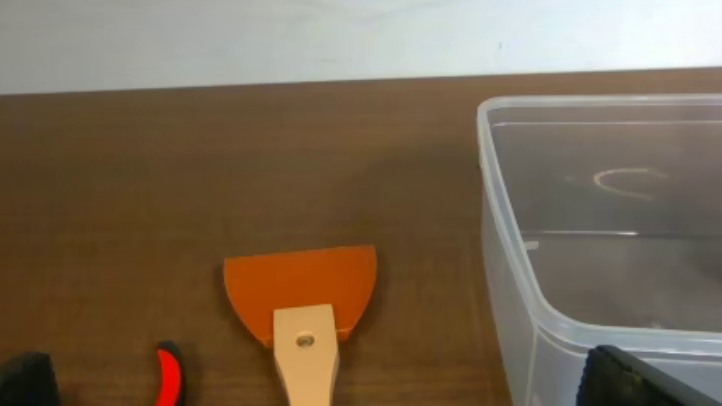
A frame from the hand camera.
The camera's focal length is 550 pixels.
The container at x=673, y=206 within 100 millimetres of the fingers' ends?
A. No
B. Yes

A

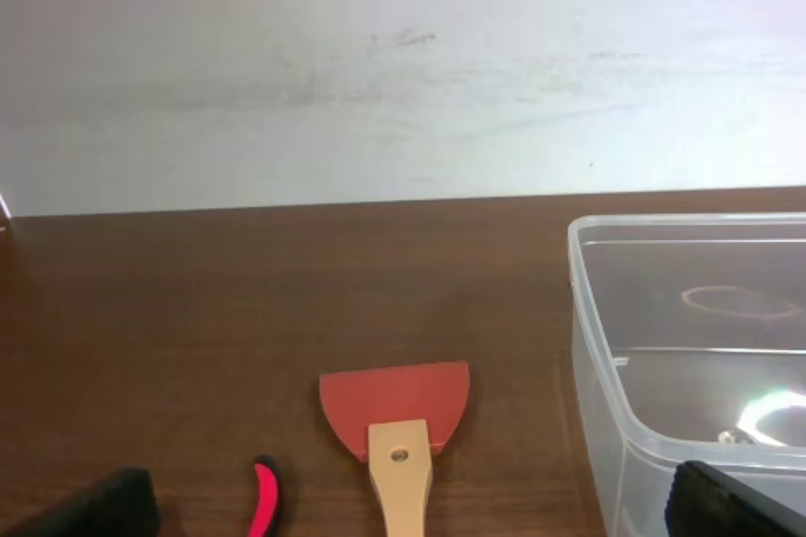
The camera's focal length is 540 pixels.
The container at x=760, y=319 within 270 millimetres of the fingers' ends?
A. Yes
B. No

B

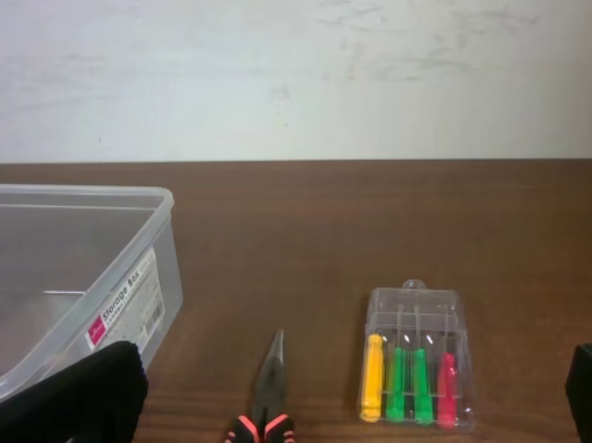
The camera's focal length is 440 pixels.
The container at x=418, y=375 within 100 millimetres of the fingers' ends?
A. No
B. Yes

A

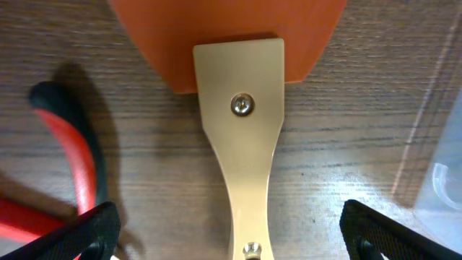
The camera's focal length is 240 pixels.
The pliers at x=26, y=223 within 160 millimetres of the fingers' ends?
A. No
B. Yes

B

